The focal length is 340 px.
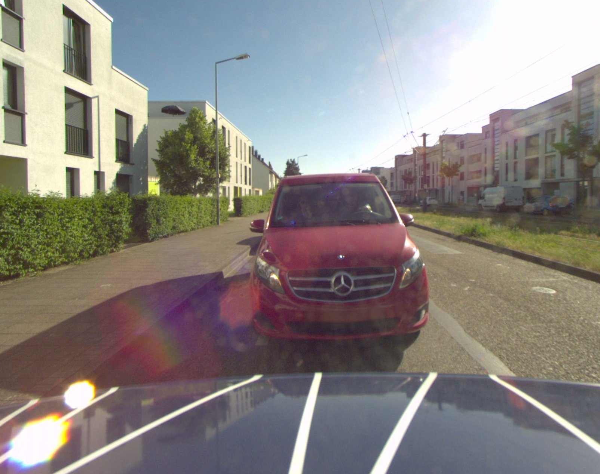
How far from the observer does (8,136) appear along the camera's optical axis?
10.1 metres

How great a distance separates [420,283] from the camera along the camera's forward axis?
11.0 feet

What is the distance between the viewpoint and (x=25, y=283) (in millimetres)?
6757

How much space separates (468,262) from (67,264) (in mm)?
8965

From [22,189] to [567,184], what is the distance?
41.7 m

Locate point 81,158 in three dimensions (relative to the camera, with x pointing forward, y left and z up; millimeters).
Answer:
(12875, 8058, 2953)

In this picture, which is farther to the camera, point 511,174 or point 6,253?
point 511,174

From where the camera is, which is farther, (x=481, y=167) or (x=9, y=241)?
(x=481, y=167)

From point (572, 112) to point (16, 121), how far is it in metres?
41.9

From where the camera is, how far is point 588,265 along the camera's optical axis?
6.34 m

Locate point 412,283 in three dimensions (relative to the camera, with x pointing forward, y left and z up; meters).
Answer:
(3.35, -1.12, -0.44)

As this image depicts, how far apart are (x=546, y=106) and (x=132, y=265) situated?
45.7 meters

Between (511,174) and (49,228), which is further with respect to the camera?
(511,174)

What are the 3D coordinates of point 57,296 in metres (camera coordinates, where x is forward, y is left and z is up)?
(5.81, 3.85, -0.92)

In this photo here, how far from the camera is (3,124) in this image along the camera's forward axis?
9.87 meters

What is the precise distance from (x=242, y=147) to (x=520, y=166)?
112ft

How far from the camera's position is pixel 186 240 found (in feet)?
40.9

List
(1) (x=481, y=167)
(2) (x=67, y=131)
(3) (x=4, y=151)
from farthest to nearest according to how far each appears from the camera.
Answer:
(1) (x=481, y=167) → (2) (x=67, y=131) → (3) (x=4, y=151)

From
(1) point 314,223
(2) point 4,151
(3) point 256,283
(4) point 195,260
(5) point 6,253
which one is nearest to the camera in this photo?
(3) point 256,283

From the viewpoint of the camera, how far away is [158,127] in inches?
944

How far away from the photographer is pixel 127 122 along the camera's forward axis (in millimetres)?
16146

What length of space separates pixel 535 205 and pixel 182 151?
26.7 m

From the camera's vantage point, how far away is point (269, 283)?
326cm
